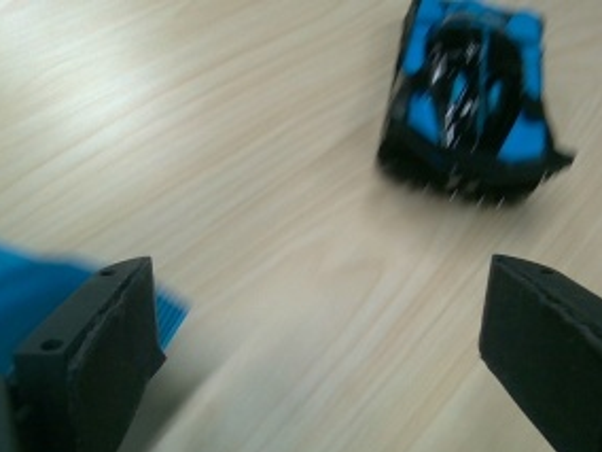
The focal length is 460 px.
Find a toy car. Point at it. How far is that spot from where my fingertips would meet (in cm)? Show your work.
Where the fingertips would meet: at (315, 285), depth ≈ 11.4 cm
Toy car: at (473, 100), depth ≈ 18.6 cm
Forward = object depth - fingertip depth = 18.6 - 11.4 = 7.2 cm
Right of the fingertips ≈ 7.1 cm
Down from the fingertips ≈ -7.0 cm
Total distance = √(forward² + right² + down²) = √(7.2² + 7.1² + (-7.0)²) = 12.3 cm
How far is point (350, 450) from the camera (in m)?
0.139
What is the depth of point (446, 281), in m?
0.172
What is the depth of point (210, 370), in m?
0.150
